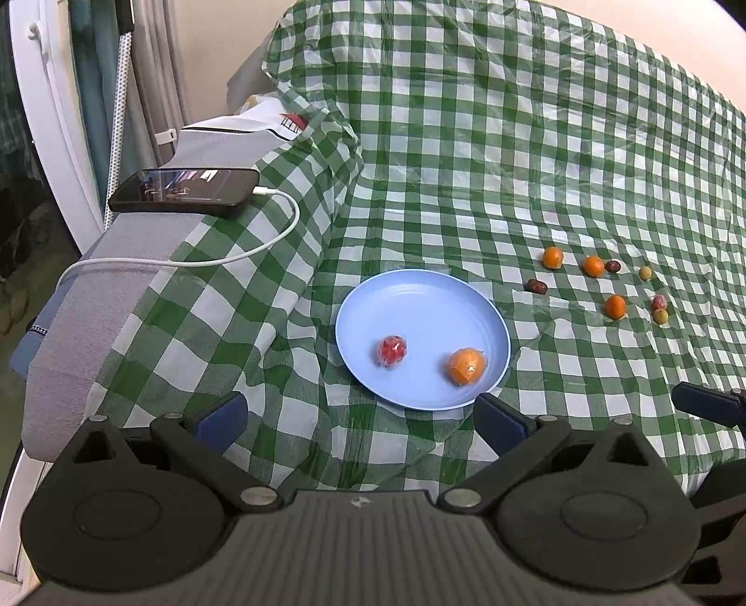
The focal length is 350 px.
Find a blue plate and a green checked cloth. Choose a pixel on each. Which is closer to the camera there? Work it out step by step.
Blue plate: pixel (438, 314), depth ≈ 41.9 cm
Green checked cloth: pixel (470, 137), depth ≈ 57.7 cm
Comparison: 41.9 < 57.7
Answer: blue plate
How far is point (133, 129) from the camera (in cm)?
59.8
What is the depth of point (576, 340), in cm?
40.1
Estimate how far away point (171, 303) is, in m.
0.23
